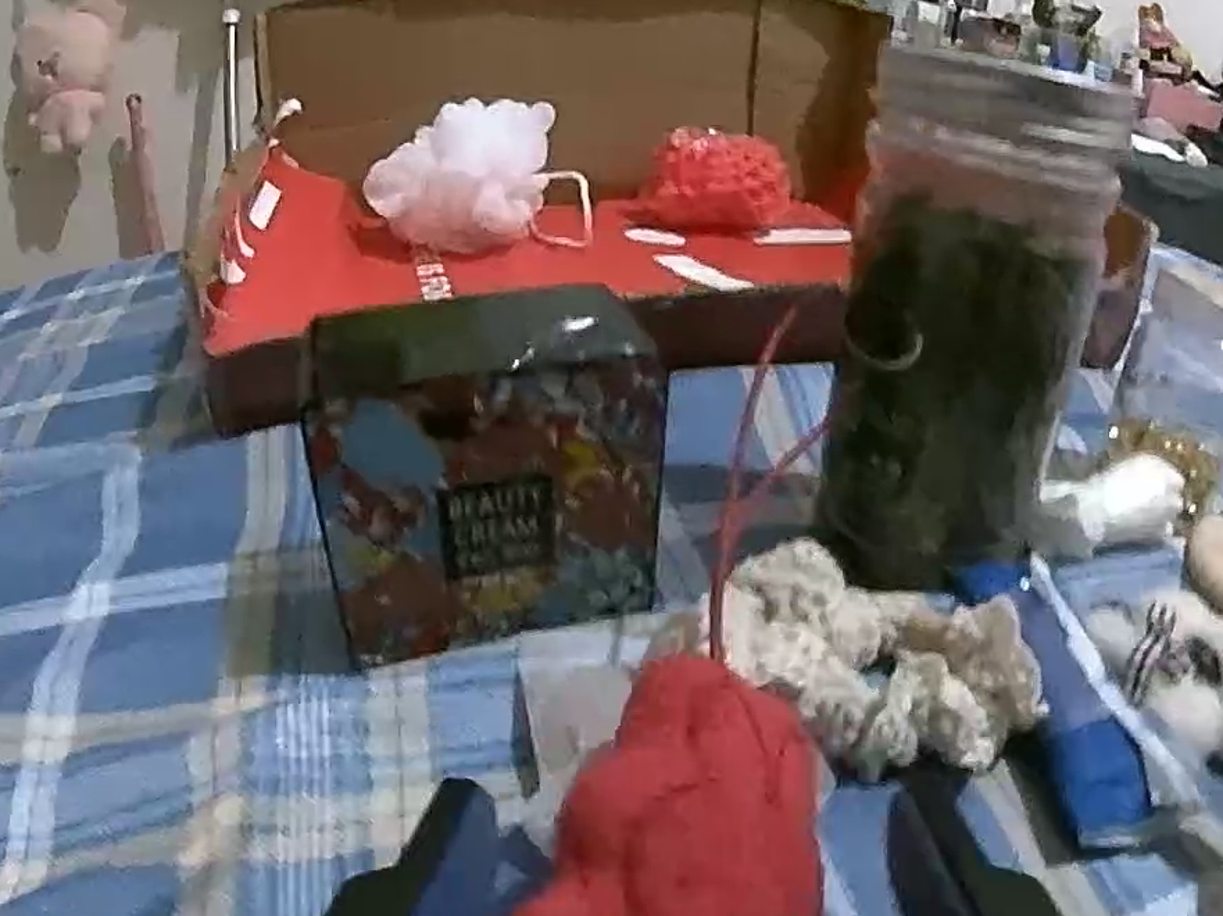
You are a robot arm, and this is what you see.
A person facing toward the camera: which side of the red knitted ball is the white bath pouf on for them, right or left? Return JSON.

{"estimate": "right"}

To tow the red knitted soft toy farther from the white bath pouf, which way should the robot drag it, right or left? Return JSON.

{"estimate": "right"}

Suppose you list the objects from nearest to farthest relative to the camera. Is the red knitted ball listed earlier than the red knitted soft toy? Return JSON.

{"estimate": "no"}

